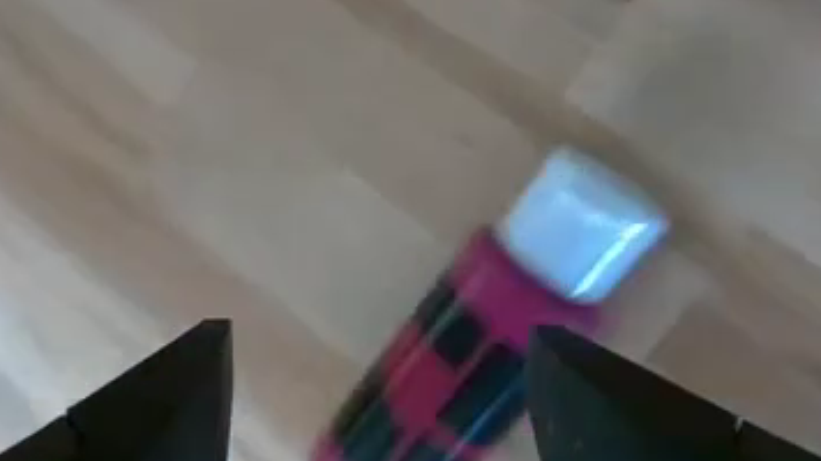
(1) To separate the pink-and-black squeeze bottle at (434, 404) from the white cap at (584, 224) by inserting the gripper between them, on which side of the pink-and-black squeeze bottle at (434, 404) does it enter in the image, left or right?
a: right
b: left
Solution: a
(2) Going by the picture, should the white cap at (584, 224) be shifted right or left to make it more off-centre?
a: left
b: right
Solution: b
